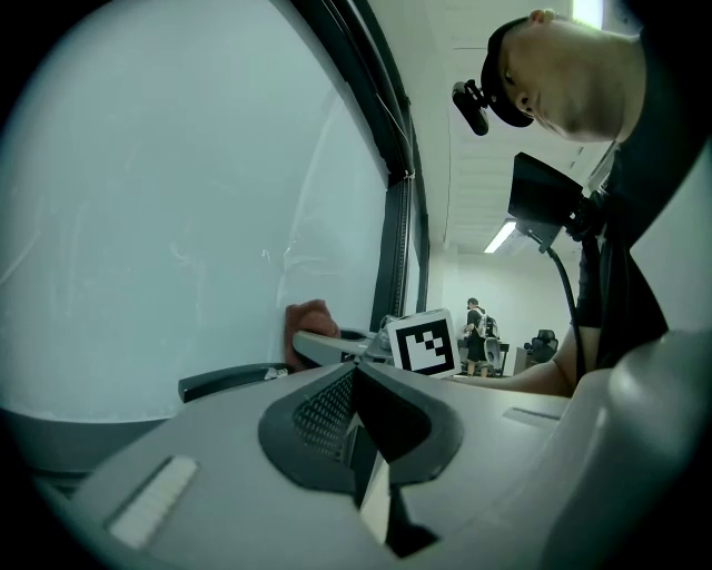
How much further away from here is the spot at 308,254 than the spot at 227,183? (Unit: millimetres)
Approx. 134mm.

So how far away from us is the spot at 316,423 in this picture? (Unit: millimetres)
Approx. 66mm.

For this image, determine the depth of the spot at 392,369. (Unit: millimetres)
Approx. 98mm.

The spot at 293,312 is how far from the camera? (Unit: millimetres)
Approx. 213mm.

